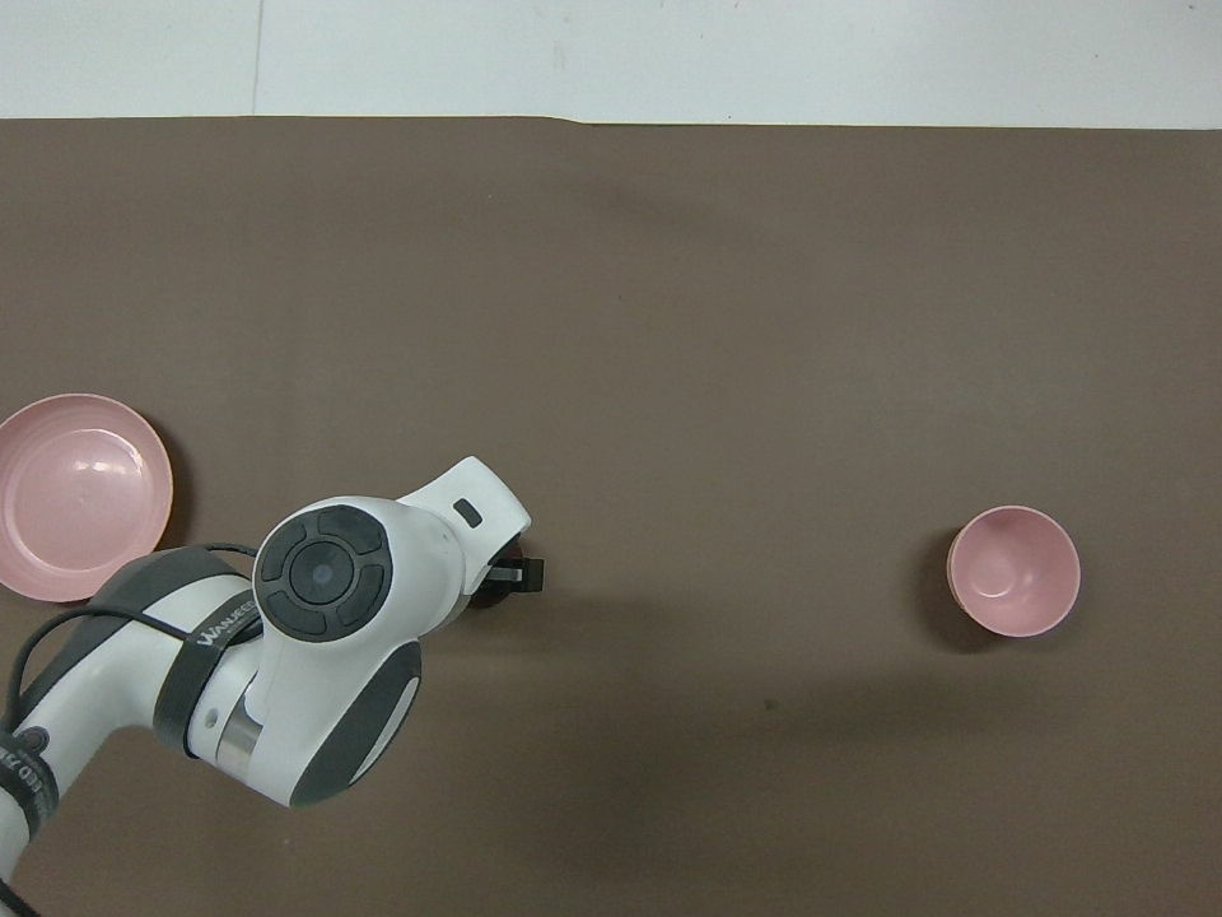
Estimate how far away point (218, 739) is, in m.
0.478
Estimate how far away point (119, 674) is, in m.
0.471
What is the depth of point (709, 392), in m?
0.890
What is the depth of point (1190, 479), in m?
0.883
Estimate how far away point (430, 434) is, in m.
0.884
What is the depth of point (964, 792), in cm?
84.2
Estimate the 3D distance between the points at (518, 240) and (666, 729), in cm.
52.0
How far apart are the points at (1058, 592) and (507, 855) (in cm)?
58.0
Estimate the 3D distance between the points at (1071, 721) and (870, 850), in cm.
23.4
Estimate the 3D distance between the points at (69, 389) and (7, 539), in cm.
15.8
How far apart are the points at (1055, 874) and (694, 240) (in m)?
0.713
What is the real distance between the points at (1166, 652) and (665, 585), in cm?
49.8
